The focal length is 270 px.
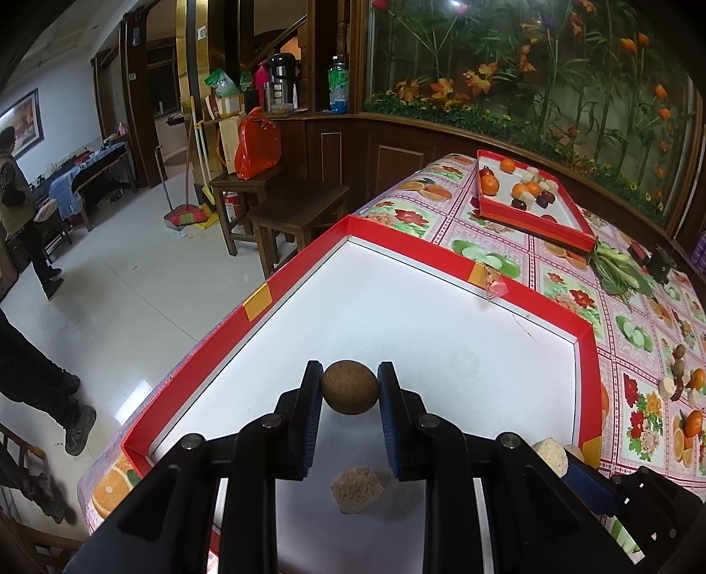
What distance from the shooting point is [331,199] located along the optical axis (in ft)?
3.509

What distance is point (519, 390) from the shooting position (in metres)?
0.163

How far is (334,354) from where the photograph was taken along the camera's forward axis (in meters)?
0.180

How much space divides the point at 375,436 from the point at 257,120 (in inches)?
52.34

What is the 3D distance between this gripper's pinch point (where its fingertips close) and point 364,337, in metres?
0.062

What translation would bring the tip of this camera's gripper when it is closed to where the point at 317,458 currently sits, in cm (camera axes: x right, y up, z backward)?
(-1.8, -5.3, -0.1)

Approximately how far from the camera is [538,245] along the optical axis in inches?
12.21

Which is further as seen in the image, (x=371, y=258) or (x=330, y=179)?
(x=330, y=179)

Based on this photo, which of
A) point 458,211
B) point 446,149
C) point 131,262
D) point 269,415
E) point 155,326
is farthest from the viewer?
point 131,262

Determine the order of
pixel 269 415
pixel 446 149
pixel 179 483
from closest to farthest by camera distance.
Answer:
pixel 179 483 < pixel 269 415 < pixel 446 149

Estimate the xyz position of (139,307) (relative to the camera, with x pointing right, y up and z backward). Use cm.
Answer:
(-119.8, -5.1, -120.9)

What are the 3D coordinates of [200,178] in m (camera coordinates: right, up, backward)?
(-1.118, 0.897, -1.668)

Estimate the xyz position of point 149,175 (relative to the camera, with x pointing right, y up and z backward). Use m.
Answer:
(-2.438, 1.499, -2.388)

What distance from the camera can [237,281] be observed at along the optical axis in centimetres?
136.5

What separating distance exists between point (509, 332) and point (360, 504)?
0.576ft

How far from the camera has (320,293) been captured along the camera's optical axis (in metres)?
0.217

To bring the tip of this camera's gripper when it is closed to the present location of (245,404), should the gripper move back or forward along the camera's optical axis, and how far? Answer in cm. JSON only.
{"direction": "forward", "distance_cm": 2.0}

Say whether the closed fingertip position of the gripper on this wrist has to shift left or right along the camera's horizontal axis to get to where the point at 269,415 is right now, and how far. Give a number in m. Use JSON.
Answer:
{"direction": "left", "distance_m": 0.026}

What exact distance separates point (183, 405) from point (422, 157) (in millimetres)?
1308

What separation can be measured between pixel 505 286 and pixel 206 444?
0.737 feet

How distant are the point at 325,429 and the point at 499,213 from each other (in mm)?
348

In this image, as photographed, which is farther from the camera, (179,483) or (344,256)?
(344,256)

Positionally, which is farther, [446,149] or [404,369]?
[446,149]

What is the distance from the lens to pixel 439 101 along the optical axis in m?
0.943

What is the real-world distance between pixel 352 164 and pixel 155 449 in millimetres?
1424

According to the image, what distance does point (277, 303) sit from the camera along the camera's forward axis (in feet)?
0.651

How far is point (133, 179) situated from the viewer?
2.392 metres
